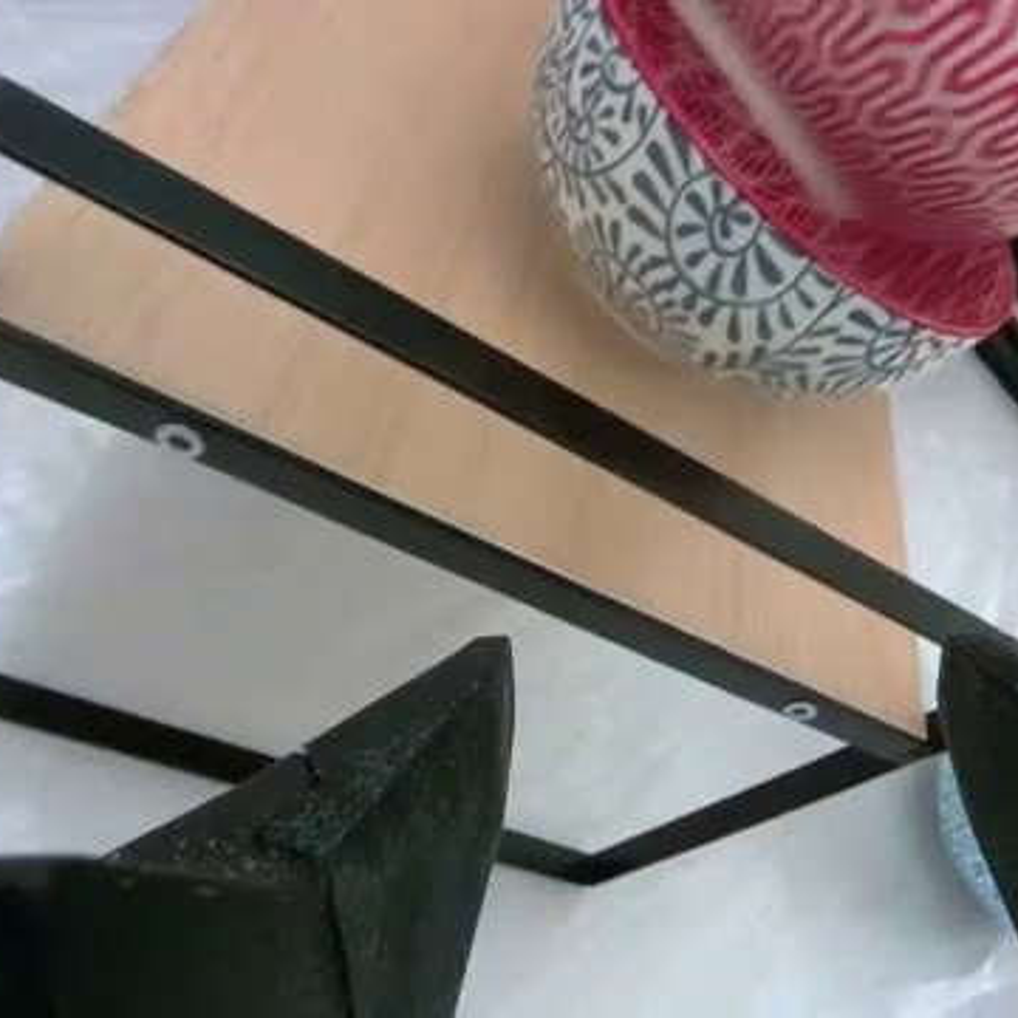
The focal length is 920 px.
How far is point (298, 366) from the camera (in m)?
0.150
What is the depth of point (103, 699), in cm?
24.0
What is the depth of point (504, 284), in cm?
19.0
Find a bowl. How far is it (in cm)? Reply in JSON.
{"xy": [810, 306], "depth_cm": 16.1}
